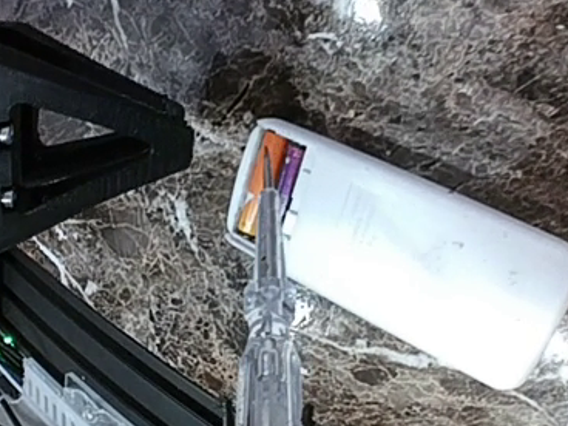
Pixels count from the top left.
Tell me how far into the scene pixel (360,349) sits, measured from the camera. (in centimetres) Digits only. 20.7
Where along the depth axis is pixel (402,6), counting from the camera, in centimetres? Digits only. 17.8
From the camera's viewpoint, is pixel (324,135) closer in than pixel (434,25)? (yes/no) no
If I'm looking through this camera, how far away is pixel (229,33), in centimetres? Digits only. 22.0
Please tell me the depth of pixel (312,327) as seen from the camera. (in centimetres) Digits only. 21.8
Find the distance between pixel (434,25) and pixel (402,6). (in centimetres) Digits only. 1.4
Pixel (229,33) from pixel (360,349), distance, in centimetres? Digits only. 14.4
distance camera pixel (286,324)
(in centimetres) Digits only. 11.0
